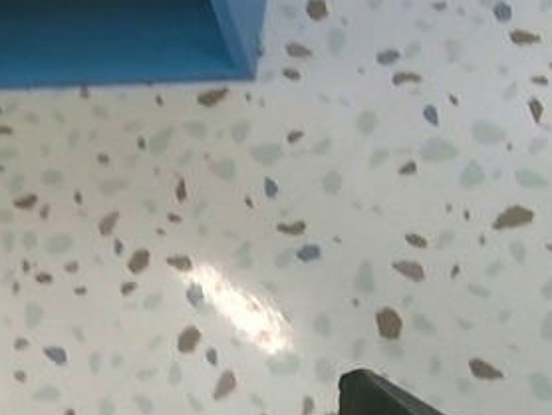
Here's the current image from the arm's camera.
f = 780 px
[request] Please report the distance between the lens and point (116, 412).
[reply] That's 505 mm.
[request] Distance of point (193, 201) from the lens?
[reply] That's 565 mm.
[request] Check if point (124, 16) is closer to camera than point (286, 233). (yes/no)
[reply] no
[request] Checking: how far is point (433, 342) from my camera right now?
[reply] It's about 495 mm away.
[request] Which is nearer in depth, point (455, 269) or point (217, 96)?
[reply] That would be point (455, 269).
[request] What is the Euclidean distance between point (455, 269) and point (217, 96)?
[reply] They're about 217 mm apart.
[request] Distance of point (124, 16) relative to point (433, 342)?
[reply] ~354 mm
